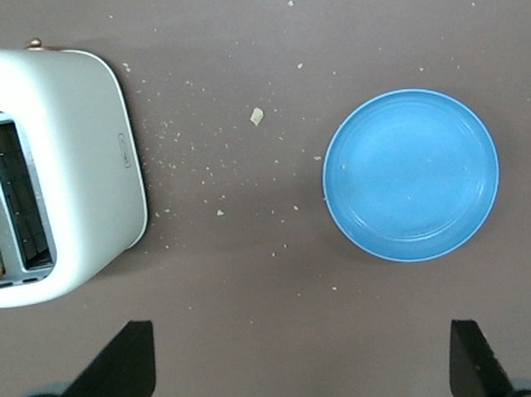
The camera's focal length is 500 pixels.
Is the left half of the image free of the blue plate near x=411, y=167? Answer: Yes
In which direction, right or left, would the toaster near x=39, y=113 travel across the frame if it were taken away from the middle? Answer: Left
